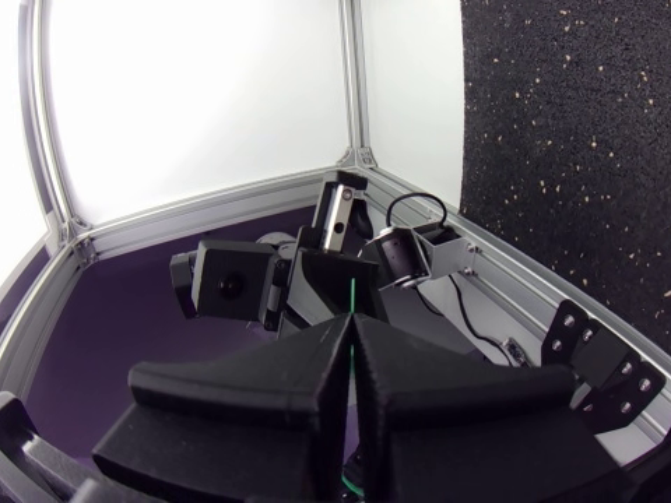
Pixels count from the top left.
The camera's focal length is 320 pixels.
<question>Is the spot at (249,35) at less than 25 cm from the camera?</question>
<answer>nope</answer>
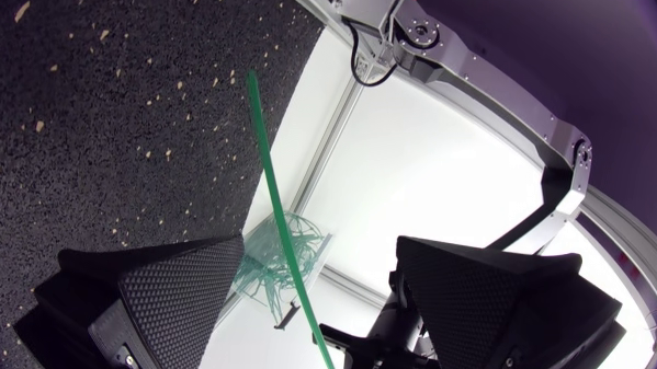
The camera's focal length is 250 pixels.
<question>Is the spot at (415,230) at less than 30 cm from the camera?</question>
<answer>nope</answer>
